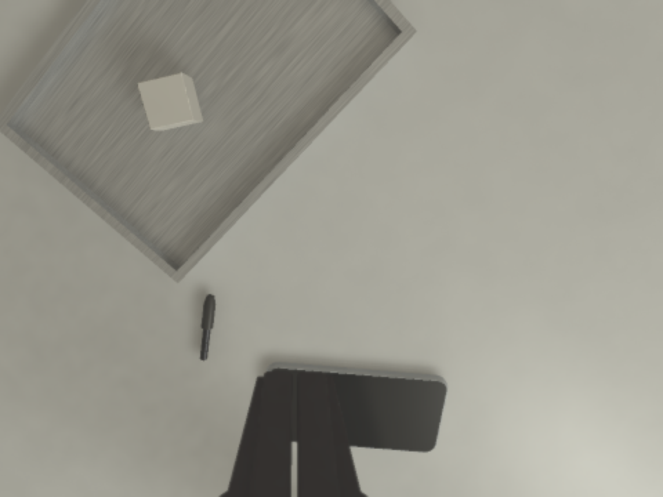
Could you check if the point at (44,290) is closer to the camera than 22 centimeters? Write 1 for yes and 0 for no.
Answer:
0
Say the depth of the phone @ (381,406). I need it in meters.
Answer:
Depth: 0.371 meters.
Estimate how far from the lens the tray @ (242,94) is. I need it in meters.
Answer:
Around 0.300 meters.
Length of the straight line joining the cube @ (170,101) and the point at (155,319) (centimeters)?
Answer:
I'd say 17.6 centimeters.
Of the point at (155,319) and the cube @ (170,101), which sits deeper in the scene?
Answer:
The point at (155,319) is further.
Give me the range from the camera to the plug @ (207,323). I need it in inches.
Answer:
The depth is 13.3 inches.
